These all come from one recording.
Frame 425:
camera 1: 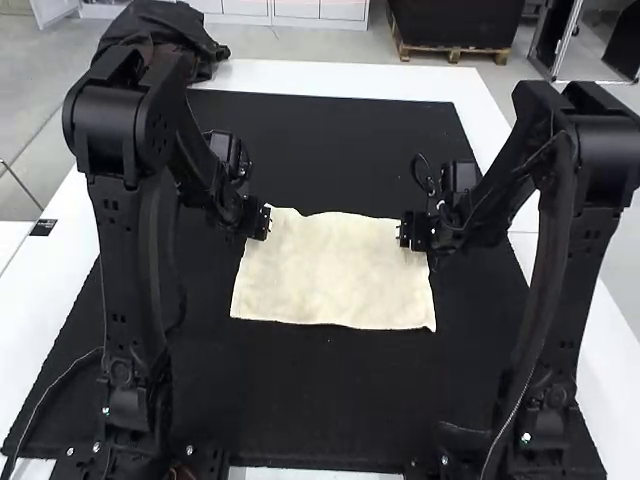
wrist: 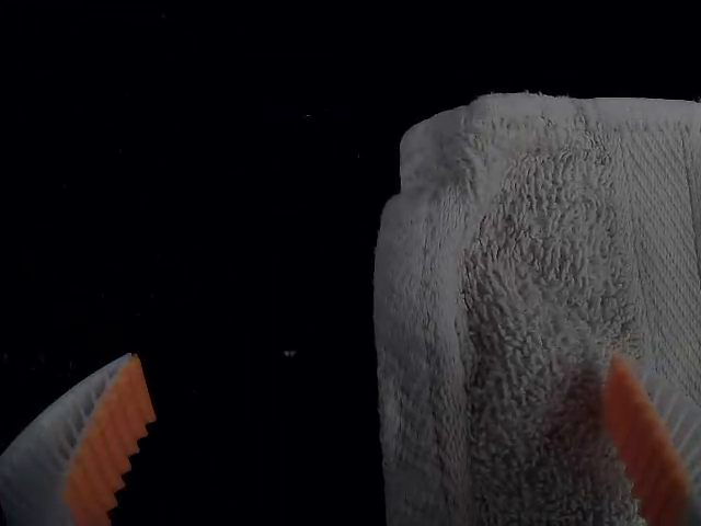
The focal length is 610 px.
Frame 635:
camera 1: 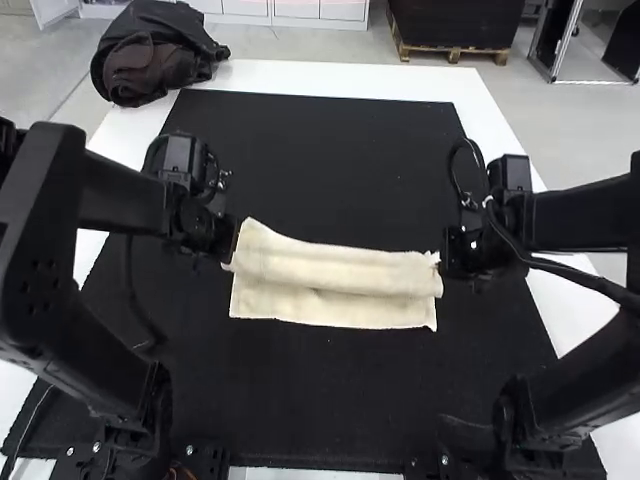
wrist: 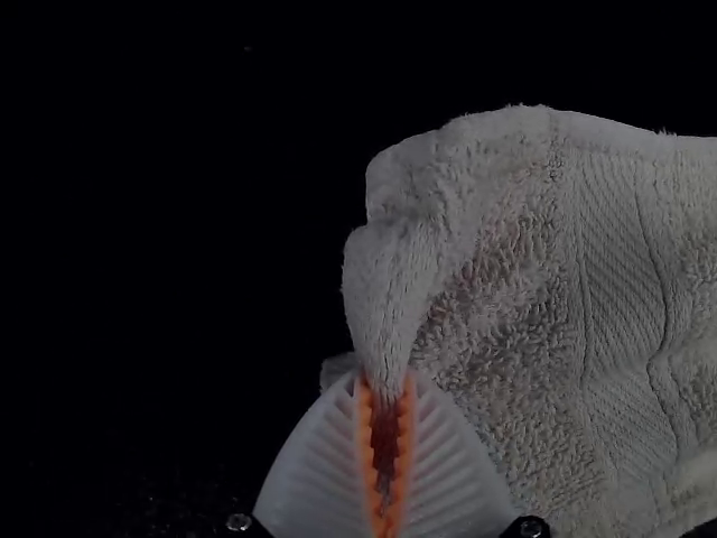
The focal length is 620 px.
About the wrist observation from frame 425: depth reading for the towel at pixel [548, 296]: 11.8 cm
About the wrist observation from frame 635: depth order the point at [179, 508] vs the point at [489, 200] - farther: The point at [179, 508]
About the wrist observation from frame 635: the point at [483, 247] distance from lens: 15.2 cm
